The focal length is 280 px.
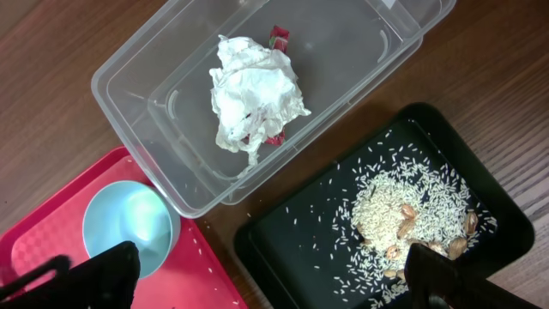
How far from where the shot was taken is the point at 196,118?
0.371 m

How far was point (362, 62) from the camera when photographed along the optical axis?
0.341 metres

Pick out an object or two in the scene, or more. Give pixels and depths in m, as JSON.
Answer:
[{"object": "red tray", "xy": [202, 249], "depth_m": 0.363}, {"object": "red wrapper", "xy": [279, 38], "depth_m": 0.320}]

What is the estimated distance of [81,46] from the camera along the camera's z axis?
407mm

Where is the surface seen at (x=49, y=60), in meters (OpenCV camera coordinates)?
(-0.335, -0.140, 0.414)

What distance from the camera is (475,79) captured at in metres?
0.323

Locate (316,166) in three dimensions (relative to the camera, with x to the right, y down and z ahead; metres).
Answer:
(0.055, 0.016, 0.348)

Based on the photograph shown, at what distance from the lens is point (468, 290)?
66 mm

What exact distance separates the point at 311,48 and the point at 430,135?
0.581 feet

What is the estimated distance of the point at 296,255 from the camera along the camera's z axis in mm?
346

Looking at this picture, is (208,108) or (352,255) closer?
(352,255)

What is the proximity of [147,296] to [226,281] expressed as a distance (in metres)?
0.115

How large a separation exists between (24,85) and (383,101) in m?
0.520

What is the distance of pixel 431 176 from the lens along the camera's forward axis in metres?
0.324

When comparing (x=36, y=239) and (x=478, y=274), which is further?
(x=36, y=239)

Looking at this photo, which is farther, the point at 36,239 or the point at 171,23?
the point at 36,239

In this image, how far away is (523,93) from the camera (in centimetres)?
31.4

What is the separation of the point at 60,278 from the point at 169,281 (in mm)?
345
